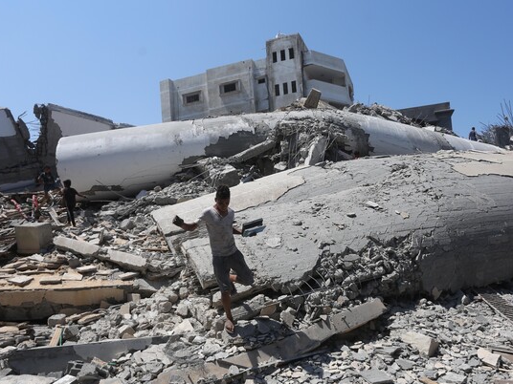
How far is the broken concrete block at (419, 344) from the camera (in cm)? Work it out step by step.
Opposite edges: (402, 332), (437, 353)
Actual span: about 36.5 cm
Span in pixels = sqrt((437 - 402)^2 + (353 - 332)^2) = 41 px
Focal length: about 400 px
Depth = focal length * actual span / span in pixels = 400 * 36.5 / 41 = 356.1 cm
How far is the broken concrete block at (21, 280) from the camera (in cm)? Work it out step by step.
Opposite edges: (7, 278), (31, 281)
Actual span: about 29.5 cm
Span in pixels = sqrt((31 - 7)^2 + (281 - 278)^2) = 24 px
Depth = focal length * actual span / span in pixels = 400 * 29.5 / 24 = 491.7 cm
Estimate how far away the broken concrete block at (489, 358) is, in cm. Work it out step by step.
Opposite edges: (476, 351), (500, 363)
Actual span: about 23.2 cm
Span in pixels = sqrt((500 - 476)^2 + (363 - 351)^2) = 27 px
Depth = focal length * actual span / span in pixels = 400 * 23.2 / 27 = 343.7 cm
